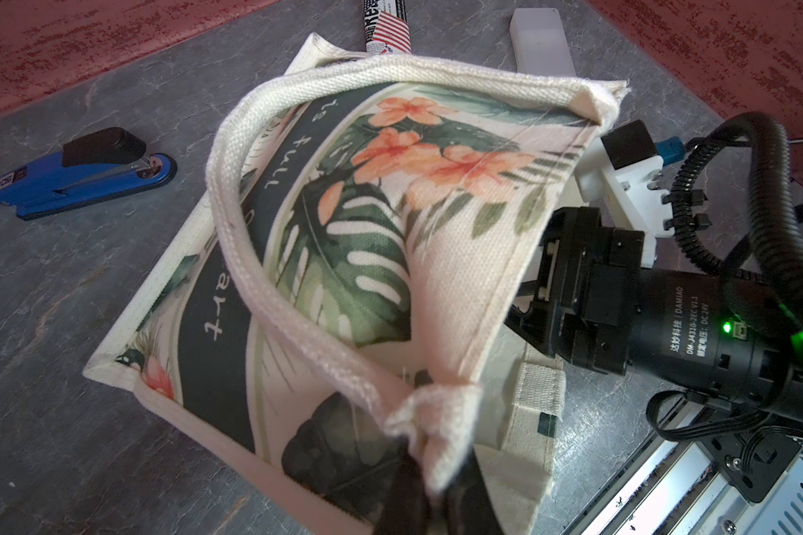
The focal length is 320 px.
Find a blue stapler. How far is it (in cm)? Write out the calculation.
Position in the image: (100, 169)
Edge pixels: (73, 140), (89, 203)
Size in the image = sqrt((89 - 73)^2 + (203 - 140)^2) = 65 px
Actual size: about 6.5 cm
Distance = focal length * actual size / size in the image = 320 * 6.5 / 65 = 32.0 cm
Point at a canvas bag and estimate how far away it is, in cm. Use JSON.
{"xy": [459, 205], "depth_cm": 10.9}
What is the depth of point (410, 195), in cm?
11.9
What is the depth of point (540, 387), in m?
0.285
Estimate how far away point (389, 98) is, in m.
0.182
